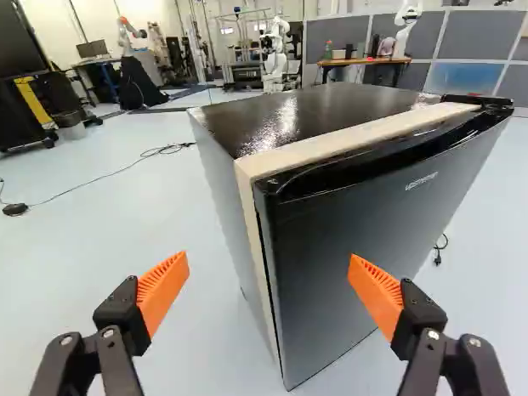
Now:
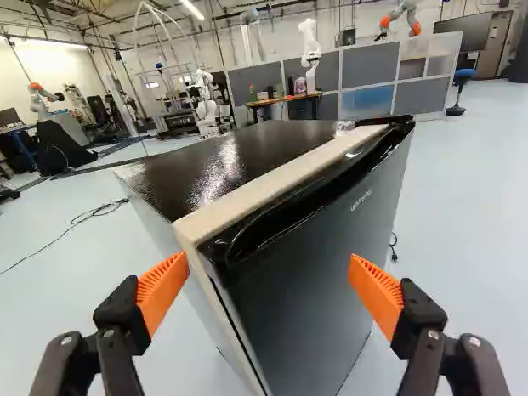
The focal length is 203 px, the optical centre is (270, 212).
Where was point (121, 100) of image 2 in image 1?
[195, 44]
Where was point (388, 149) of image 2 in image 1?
[471, 134]
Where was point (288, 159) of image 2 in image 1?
[352, 123]
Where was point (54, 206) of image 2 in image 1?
[129, 138]
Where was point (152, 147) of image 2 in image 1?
[217, 97]
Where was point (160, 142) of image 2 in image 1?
[224, 93]
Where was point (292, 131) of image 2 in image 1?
[364, 95]
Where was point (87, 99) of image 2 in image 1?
[166, 39]
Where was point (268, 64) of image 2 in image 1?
[354, 17]
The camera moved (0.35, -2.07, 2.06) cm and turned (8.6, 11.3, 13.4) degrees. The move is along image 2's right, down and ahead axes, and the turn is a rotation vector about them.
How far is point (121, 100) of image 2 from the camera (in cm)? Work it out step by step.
Match in image 1: (195, 44)
Lens distortion: small
Corrected for the turn = (195, 44) rotated by (-8.6, -11.3, -13.4) degrees = (121, 100)
Shift in x = 121 − 121 = 0 px, too small to triangulate
Depth by eye ≈ 583.7 cm
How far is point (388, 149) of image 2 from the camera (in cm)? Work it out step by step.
Match in image 1: (471, 134)
Lens distortion: small
Corrected for the turn = (471, 134) rotated by (-8.6, -11.3, -13.4) degrees = (382, 144)
Shift in x = 382 − 388 = -6 px, too small to triangulate
Depth by eye ≈ 35.7 cm
